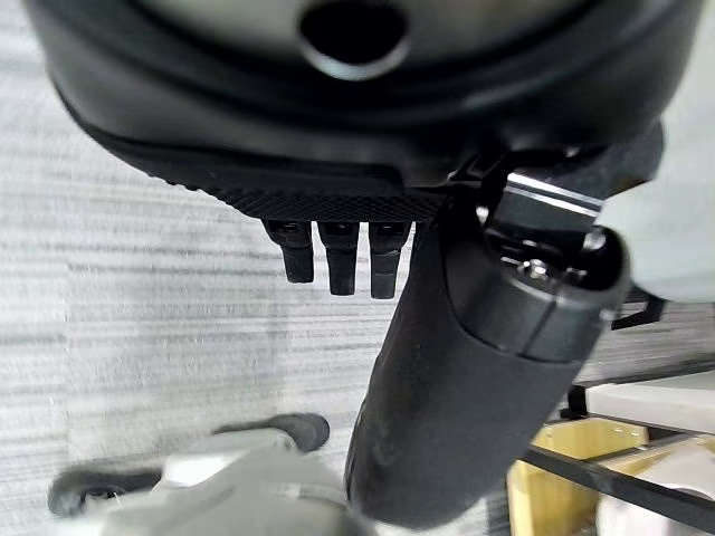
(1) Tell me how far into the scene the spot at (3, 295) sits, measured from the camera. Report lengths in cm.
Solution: 44.1cm
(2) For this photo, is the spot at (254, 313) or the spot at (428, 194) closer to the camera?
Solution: The spot at (428, 194)
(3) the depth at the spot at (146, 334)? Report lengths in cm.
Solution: 49.1cm
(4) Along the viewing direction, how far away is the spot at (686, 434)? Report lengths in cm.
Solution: 50.6cm
